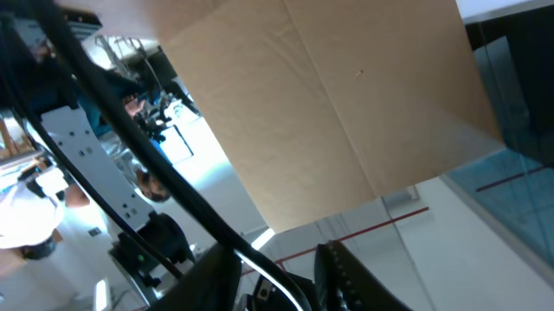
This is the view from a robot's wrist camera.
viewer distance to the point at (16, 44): 37 cm
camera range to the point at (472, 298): 209 cm
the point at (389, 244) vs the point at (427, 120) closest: The point at (427, 120)
